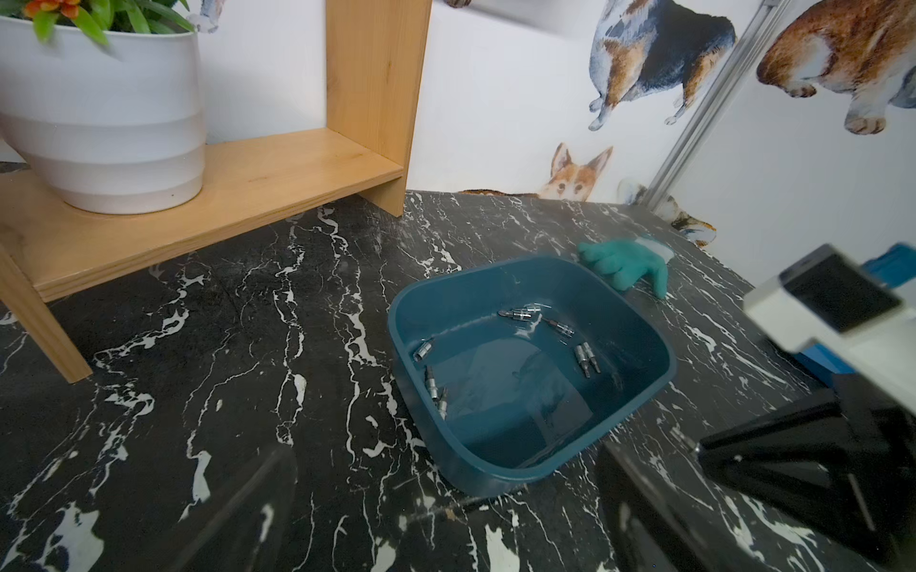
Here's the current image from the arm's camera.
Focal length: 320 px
| fingertip plane to the dark teal plastic storage box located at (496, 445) | 11 centimetres |
| the dark teal plastic storage box horizontal side vs hand | Right |
